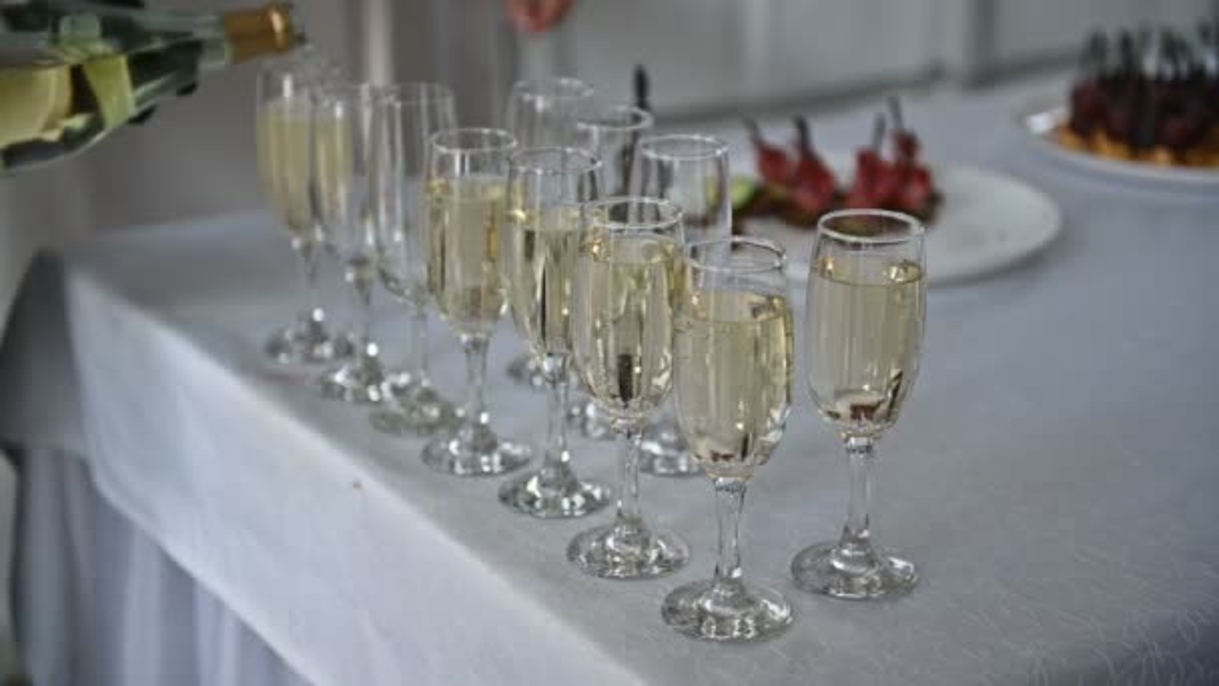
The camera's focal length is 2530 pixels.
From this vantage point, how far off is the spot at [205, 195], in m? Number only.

2.03

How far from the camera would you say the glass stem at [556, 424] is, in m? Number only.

1.41

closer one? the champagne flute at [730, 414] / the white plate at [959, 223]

champagne flute

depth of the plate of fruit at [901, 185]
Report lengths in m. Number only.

1.82

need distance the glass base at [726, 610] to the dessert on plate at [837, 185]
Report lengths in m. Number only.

0.64

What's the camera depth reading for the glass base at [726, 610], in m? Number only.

1.28

